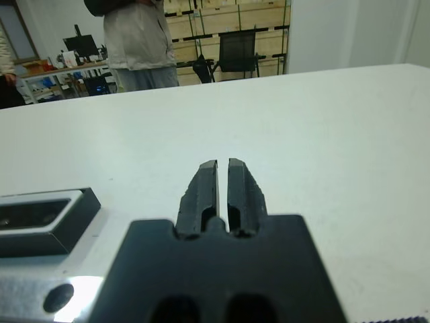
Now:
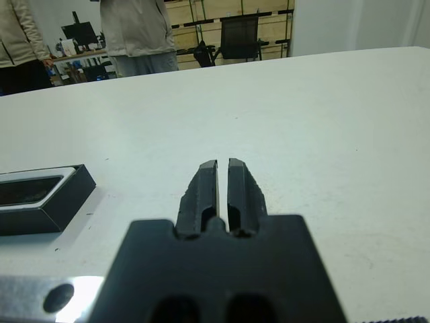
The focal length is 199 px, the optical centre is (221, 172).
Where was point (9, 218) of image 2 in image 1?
[19, 241]
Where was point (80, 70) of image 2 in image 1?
[81, 80]
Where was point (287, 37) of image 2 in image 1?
[283, 51]
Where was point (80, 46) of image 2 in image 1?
[81, 58]
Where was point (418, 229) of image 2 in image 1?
[404, 253]
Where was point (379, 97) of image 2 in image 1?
[370, 118]
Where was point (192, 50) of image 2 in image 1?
[191, 63]
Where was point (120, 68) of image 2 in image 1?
[121, 80]
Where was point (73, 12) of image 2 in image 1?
[75, 25]
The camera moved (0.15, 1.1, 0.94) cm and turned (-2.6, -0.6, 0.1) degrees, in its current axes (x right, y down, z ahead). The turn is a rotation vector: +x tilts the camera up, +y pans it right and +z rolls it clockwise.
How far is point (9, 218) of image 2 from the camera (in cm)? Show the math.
Match in image 1: (19, 241)
Lens distortion: too large to triangulate
Depth ≈ 11.9 cm
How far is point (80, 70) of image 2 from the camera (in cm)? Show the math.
Match in image 1: (81, 80)
Lens distortion: small
With the camera's turn undone = (81, 80) rotated by (2.6, 0.6, -0.1) degrees = (81, 70)
Disparity in x = 81 − 80 = 1 px, too small to triangulate
Depth ≈ 361.9 cm
